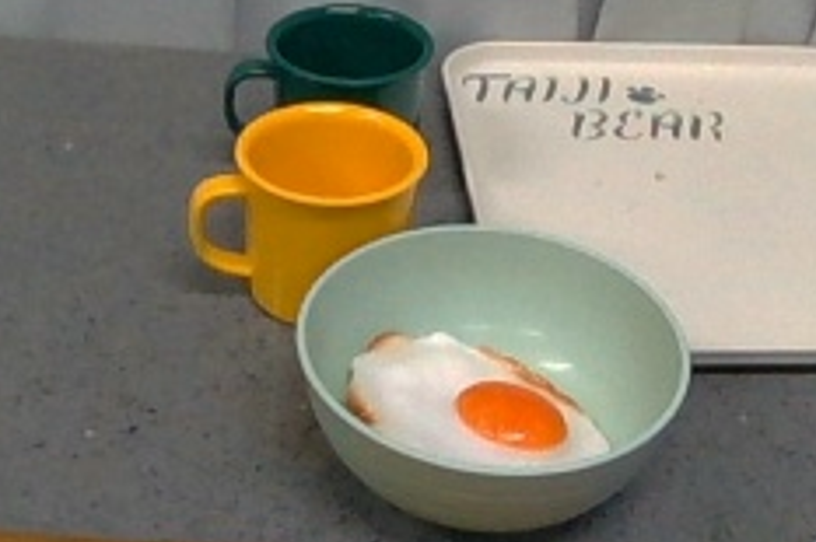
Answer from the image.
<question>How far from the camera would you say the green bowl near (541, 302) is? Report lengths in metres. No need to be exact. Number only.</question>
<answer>0.53</answer>
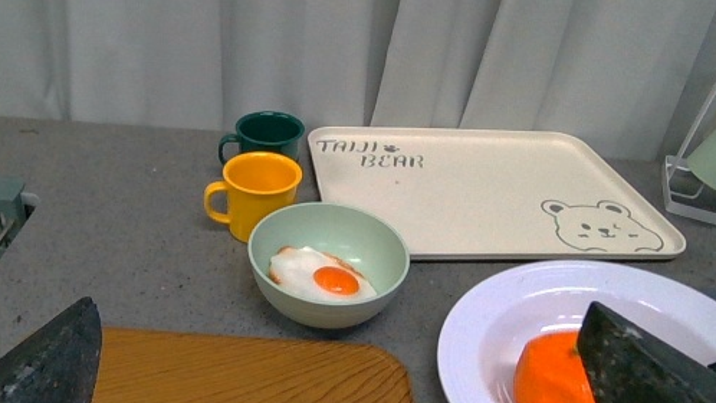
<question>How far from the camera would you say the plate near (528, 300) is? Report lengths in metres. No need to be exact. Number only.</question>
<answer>0.49</answer>
